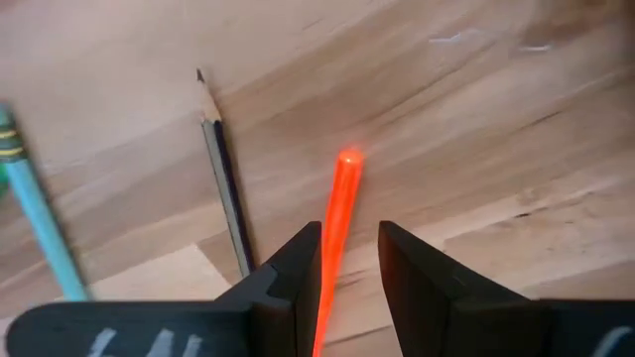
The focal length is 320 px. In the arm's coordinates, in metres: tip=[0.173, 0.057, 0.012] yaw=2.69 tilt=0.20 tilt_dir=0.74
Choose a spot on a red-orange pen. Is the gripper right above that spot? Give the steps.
Red-orange pen: at (335, 247)
Spot straight below the gripper: (354, 199)
Gap right in the image ~ -0.007 m
Gap up in the image ~ -0.025 m
Image right, in the arm's axes = (cos(yaw), sin(yaw)) = (cos(2.69), sin(2.69)) = (-0.900, 0.436)
Image up, in the arm's axes = (-sin(yaw), cos(yaw)) = (-0.436, -0.900)
Move = gap right * image right + gap up * image up = -0.007 * (-0.900, 0.436) + (-0.025) * (-0.436, -0.900) = (0.017, 0.019) m
Goal = tip + move = (0.173, 0.057) + (0.017, 0.019) = (0.190, 0.076) m
Length of the move = sqrt(0.017**2 + 0.019**2) = 0.025 m
Lined up (within 0.02 m)? 0.025 >= 0.02, so no
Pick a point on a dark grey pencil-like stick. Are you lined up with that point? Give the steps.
Dark grey pencil-like stick: at (227, 188)
Spot straight below the gripper: (354, 199)
Gap right in the image ~ -0.050 m
Gap up in the image ~ 0.003 m
Image right, in the arm's axes = (cos(yaw), sin(yaw)) = (cos(2.69), sin(2.69)) = (-0.900, 0.436)
Image up, in the arm's axes = (-sin(yaw), cos(yaw)) = (-0.436, -0.900)
Move = gap right * image right + gap up * image up = -0.050 * (-0.900, 0.436) + 0.003 * (-0.436, -0.900) = (0.044, -0.025) m
Goal = tip + move = (0.173, 0.057) + (0.044, -0.025) = (0.217, 0.032) m
Length of the move = sqrt(0.044**2 + (-0.025)**2) = 0.051 m
Lined up (within 0.02 m)? 0.051 >= 0.02, so no
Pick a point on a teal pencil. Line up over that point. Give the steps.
Teal pencil: at (36, 207)
Spot straight below the gripper: (354, 199)
Gap right in the image ~ -0.133 m
Gap up in the image ~ -0.007 m
Image right, in the arm's axes = (cos(yaw), sin(yaw)) = (cos(2.69), sin(2.69)) = (-0.900, 0.436)
Image up, in the arm's axes = (-sin(yaw), cos(yaw)) = (-0.436, -0.900)
Move = gap right * image right + gap up * image up = -0.133 * (-0.900, 0.436) + (-0.007) * (-0.436, -0.900) = (0.123, -0.052) m
Goal = tip + move = (0.173, 0.057) + (0.123, -0.052) = (0.296, 0.005) m
Length of the move = sqrt(0.123**2 + (-0.052)**2) = 0.134 m
Lined up already (within 0.02 m)? 0.134 >= 0.02, so no
